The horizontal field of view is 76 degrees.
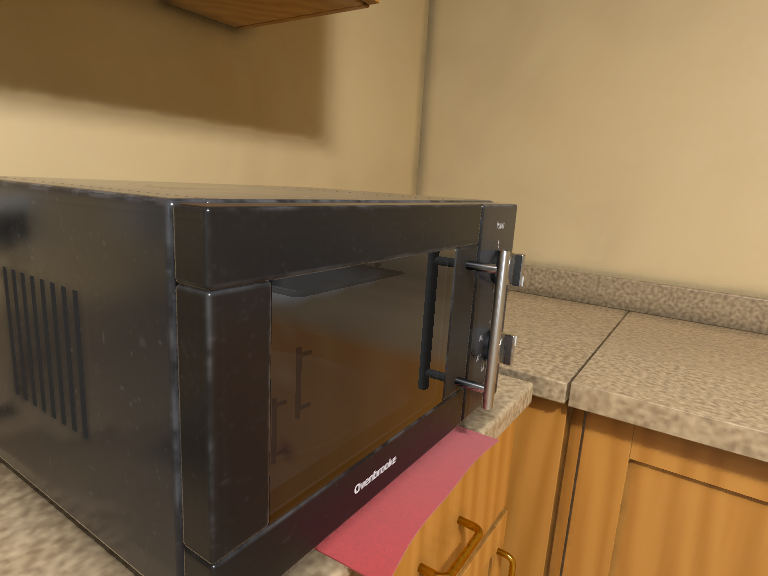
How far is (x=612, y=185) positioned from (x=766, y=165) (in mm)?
309

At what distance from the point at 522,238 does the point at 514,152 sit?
0.24 metres

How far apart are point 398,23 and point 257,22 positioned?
588 millimetres

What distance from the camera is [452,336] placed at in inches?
20.27

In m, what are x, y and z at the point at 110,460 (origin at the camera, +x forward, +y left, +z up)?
(0.336, 0.186, -0.117)

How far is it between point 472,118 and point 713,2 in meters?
0.60

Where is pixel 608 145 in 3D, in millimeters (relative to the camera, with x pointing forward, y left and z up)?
(1245, -566, 359)

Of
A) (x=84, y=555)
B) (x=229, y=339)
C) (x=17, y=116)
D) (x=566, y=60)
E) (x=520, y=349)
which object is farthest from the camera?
(x=566, y=60)

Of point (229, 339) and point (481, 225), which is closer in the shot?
point (229, 339)

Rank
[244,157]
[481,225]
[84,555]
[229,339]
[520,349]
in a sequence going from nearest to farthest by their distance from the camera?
[229,339], [84,555], [481,225], [520,349], [244,157]

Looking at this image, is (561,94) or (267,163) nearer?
(267,163)

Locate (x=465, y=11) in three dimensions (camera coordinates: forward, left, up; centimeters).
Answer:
(139.9, -23.1, 78.3)

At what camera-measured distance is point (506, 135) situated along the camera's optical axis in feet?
4.54

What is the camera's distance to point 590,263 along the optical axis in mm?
1309

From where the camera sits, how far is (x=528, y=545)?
0.86m

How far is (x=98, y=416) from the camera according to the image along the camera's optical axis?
1.105ft

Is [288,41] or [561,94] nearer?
[288,41]

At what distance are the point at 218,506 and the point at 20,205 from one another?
26.1 cm

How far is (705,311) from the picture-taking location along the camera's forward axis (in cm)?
116.5

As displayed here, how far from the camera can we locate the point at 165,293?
0.27 m

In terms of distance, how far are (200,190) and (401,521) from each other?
32.3cm

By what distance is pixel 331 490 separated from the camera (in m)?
0.37

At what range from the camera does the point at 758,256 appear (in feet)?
3.64
